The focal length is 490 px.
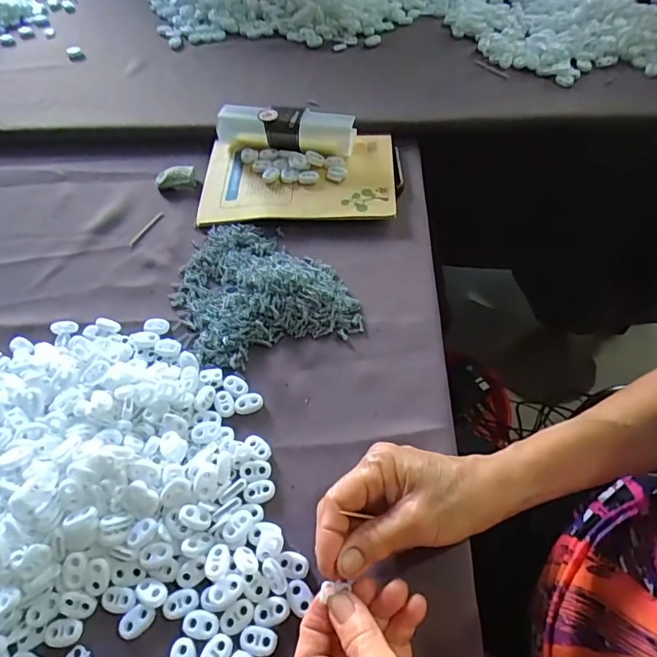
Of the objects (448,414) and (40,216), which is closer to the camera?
(448,414)

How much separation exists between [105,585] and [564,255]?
0.64 metres

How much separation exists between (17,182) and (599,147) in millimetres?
680

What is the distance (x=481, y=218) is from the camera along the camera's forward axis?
622mm

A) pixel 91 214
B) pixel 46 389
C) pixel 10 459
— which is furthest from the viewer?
pixel 91 214

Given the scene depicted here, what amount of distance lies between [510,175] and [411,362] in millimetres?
305

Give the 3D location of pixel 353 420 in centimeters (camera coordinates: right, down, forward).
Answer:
(2.0, 7.2, 38.1)

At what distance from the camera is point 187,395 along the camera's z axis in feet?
1.26

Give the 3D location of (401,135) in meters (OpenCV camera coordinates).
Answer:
(0.086, -0.227, 0.571)

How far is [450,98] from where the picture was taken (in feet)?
2.11

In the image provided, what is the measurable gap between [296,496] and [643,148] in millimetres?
541

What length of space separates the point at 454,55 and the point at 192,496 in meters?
0.65

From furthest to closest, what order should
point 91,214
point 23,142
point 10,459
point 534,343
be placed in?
1. point 534,343
2. point 23,142
3. point 91,214
4. point 10,459

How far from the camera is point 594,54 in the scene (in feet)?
2.06

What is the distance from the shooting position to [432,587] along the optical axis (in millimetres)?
307

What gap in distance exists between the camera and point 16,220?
0.55 metres

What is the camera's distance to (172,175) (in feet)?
1.81

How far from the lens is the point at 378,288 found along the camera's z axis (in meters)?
0.46

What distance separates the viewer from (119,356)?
413mm

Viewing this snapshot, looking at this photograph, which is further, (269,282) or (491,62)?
(491,62)

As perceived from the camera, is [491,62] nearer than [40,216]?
No

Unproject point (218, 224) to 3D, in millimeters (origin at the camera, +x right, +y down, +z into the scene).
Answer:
(-115, -109, 509)

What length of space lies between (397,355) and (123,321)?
251 millimetres
